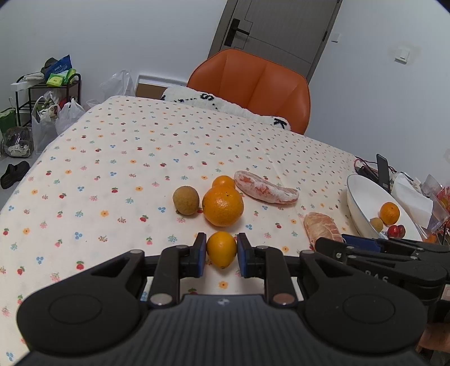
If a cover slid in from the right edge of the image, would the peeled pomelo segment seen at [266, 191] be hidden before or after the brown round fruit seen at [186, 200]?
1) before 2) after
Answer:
1
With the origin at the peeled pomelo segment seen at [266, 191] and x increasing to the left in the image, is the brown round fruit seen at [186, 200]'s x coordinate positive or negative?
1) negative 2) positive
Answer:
2
